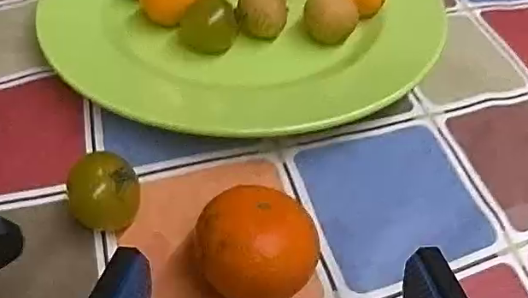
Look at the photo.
Select the object that is smaller in real life: the orange @ (257, 248) or the green tomato @ (209, 20).

The green tomato

If the robot picked up the green tomato @ (209, 20), which way would it have to carry it in the image to reach the green plate @ (285, 86), down or up?

Down

In image coordinates, must the green tomato @ (209, 20) move up or down to reach the orange @ (257, 248)?

Down

If the green plate @ (285, 86) stays put, does the orange @ (257, 248) need a nudge closer to the camera or farther from the camera to meet it?

Farther

i need to know: does the green tomato @ (209, 20) go farther from the camera or closer to the camera when it's moved to the orange @ (257, 248)?

Closer

